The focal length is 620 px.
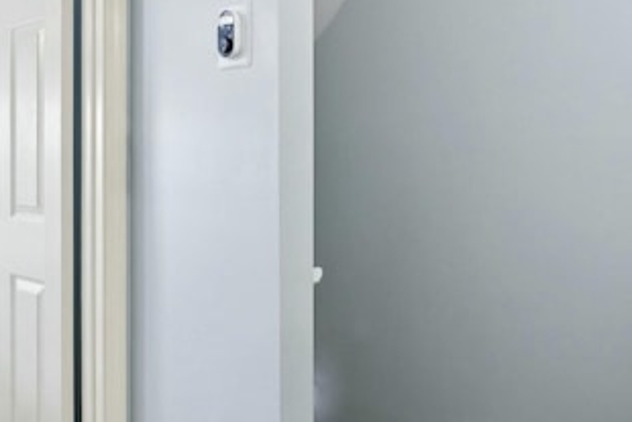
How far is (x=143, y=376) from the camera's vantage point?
184 centimetres

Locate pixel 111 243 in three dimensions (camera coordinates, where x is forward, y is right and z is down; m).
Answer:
(1.79, -0.55, 0.08)

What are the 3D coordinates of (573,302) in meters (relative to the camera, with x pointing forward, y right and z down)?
(2.03, 0.87, 0.31)

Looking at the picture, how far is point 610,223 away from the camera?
1922 mm

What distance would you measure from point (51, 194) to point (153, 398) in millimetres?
640

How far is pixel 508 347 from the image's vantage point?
2213mm

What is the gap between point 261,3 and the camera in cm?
143

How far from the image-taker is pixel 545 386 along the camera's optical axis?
213 cm

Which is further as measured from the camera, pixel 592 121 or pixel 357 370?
pixel 357 370

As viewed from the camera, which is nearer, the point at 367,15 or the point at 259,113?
the point at 259,113

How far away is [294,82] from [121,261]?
745mm

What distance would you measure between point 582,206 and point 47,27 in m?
1.73

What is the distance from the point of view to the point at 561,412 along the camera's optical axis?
2093 mm

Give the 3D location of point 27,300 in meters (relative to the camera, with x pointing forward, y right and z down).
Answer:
(2.01, -0.85, 0.26)

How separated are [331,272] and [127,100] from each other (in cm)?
135

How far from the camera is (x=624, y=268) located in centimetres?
191

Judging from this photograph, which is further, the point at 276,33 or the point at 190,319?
the point at 190,319

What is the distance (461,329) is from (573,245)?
56 cm

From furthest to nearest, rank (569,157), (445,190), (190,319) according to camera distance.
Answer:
(445,190) > (569,157) > (190,319)

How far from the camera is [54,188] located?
1859 mm

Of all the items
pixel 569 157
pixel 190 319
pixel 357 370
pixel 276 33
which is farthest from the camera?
pixel 357 370

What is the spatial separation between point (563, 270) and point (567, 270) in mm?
14

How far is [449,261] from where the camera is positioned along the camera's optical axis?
2357mm
